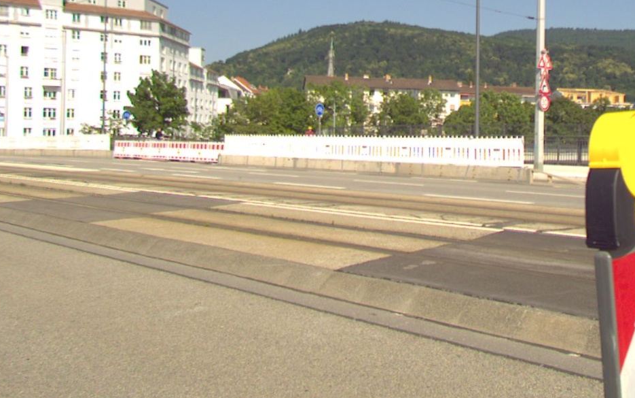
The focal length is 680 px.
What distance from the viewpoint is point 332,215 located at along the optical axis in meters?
10.4

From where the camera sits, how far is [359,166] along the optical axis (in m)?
27.1

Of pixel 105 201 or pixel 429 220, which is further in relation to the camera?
pixel 105 201

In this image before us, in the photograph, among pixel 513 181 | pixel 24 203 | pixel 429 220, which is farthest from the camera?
pixel 513 181

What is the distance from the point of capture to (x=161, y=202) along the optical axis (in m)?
13.0

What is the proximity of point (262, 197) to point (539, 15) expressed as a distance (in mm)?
15417

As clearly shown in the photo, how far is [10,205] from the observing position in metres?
12.9

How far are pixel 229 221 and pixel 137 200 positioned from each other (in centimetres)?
424

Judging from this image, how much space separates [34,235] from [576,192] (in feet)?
45.6

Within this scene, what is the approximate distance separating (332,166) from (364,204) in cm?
1592

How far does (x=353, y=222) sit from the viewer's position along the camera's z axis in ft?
31.2

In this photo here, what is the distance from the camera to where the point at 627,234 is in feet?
26.6

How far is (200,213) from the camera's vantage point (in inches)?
442

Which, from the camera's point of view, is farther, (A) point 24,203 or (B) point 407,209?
(A) point 24,203

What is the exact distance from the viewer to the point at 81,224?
1011cm

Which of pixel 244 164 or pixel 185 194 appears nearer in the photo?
pixel 185 194

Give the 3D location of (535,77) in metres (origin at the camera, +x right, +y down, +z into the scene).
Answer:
(8.27, -4.41, 24.59)

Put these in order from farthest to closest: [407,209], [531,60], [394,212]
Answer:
[531,60], [407,209], [394,212]

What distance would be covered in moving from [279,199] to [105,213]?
324 cm

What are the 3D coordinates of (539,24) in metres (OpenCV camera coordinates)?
(8.45, -6.40, 24.47)

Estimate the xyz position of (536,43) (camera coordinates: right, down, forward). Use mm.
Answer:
(8336, -5710, 24636)

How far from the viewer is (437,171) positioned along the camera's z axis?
79.0ft

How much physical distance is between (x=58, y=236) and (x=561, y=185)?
16855mm
